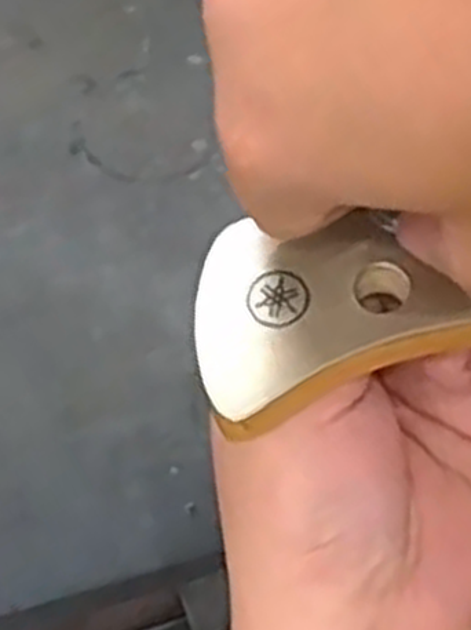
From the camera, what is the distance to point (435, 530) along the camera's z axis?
32.1 centimetres

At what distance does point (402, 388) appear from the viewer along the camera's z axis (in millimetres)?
339

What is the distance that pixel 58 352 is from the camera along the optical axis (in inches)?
15.39

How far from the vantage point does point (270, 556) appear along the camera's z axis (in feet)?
1.016

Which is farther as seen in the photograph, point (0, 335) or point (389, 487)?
point (0, 335)

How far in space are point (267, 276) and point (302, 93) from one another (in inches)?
3.35

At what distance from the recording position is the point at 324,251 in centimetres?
29.9

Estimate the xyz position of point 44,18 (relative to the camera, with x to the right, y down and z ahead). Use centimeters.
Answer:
(-8.4, -13.0, 47.1)

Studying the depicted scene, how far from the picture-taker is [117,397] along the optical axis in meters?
0.383

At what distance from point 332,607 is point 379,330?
0.258 ft

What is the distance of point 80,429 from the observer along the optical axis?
377 millimetres

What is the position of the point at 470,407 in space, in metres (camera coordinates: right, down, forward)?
(0.070, 0.027, 0.335)

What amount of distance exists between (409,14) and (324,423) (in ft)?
0.436

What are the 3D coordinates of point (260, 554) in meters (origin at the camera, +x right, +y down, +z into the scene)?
(0.007, 0.066, 0.312)

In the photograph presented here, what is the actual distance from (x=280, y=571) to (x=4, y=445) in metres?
0.114

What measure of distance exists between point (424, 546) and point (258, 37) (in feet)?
0.528

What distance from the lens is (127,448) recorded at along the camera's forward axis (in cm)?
37.5

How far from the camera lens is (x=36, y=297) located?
1.316 ft

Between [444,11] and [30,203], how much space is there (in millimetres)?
254
